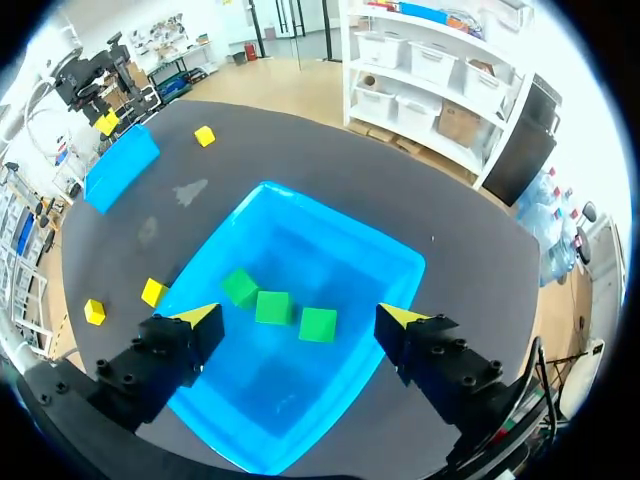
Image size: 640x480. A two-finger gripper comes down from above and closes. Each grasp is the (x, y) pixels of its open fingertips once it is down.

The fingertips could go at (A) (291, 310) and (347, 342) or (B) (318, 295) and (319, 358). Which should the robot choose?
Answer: B

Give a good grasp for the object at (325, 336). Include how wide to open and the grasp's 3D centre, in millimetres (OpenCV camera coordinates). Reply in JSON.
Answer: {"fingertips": [[314, 356], [322, 297]], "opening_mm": 59, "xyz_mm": [11, 88, 187]}

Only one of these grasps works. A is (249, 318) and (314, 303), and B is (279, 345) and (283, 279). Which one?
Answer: B

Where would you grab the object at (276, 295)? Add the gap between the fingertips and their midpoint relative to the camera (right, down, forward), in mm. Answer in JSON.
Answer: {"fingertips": [[271, 342], [284, 281]], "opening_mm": 65, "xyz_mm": [-29, 77, 199]}

